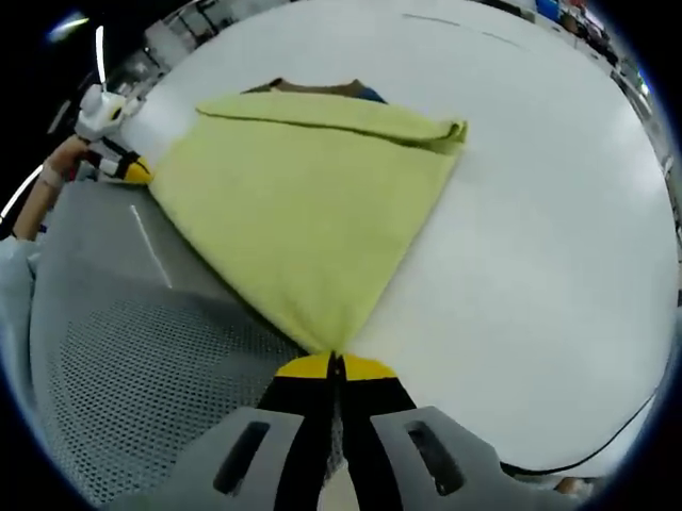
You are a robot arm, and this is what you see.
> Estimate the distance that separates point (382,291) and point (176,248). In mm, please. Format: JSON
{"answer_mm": 197}
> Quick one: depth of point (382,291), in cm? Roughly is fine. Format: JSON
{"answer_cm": 12}
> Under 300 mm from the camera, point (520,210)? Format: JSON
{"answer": true}
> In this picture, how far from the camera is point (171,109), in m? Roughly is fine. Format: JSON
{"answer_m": 0.36}
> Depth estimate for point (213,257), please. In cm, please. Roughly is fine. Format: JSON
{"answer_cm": 16}
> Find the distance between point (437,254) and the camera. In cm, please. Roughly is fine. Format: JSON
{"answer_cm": 12}
